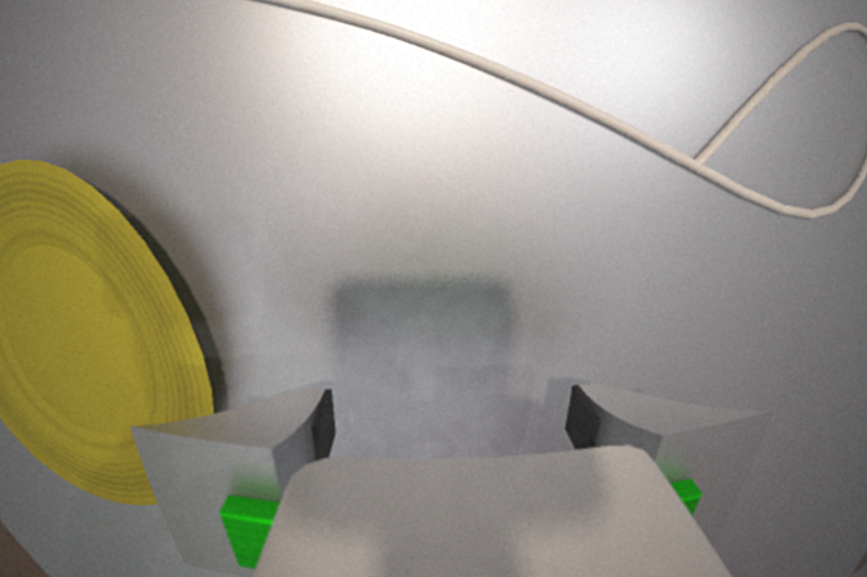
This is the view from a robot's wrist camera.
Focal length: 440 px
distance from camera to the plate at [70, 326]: 13.7 centimeters
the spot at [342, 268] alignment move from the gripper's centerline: left 3.3 centimeters and up 3.4 centimeters
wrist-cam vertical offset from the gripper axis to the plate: up 0.8 centimeters
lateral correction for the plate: left 14.5 centimeters
